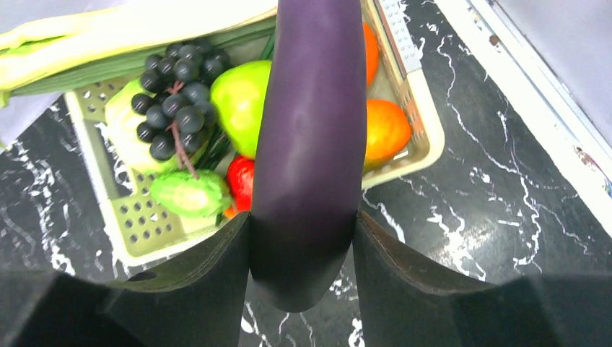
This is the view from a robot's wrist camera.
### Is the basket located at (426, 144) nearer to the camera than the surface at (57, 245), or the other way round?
the basket located at (426, 144)

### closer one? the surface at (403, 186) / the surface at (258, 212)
the surface at (258, 212)

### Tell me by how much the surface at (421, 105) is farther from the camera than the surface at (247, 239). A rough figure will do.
about 9 cm

